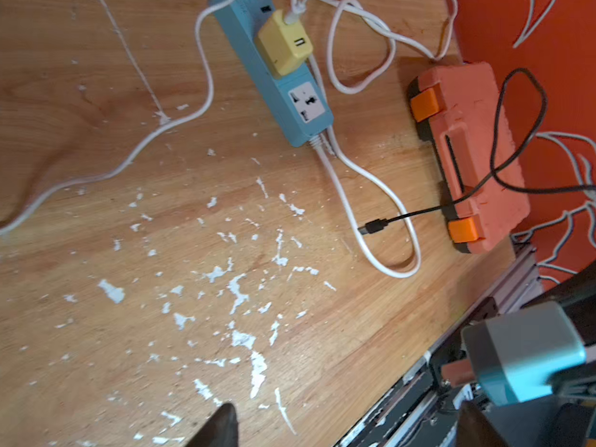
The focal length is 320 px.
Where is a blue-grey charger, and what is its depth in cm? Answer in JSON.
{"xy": [521, 355], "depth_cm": 14.2}
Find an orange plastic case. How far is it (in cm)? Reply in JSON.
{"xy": [467, 106], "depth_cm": 49.7}
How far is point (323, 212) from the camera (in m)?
0.376
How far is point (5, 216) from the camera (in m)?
0.215
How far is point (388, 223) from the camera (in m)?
0.434
